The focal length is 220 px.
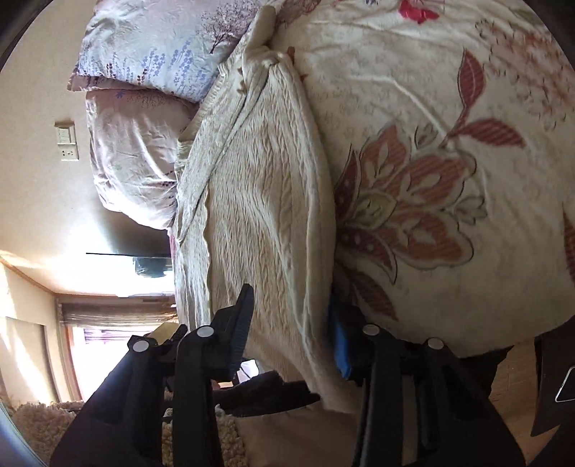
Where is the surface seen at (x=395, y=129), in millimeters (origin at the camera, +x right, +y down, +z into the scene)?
(49, -47, 84)

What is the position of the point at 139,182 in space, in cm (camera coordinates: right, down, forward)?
(-40.7, -13.9, 50.0)

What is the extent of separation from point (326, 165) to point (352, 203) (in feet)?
0.083

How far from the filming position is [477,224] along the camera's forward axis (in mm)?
57

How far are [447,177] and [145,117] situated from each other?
53.0cm

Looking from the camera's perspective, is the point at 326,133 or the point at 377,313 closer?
the point at 377,313

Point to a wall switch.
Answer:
[67, 148]

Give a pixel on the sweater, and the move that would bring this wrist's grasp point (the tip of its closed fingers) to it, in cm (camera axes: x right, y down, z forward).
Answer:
(259,201), offset (-2.3, -6.1, 4.0)

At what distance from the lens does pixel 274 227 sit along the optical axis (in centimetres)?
14.8

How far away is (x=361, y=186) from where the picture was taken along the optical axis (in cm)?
10.2

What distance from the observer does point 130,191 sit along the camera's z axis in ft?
1.686

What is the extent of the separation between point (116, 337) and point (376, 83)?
3.860 metres

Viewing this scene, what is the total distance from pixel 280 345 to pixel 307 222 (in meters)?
0.092

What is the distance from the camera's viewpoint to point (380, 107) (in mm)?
90

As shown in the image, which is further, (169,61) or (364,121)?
(169,61)

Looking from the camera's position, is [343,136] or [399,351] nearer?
[399,351]

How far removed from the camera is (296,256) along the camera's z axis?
12.6 cm

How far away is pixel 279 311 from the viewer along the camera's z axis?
144 mm

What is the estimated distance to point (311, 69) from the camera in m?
0.129
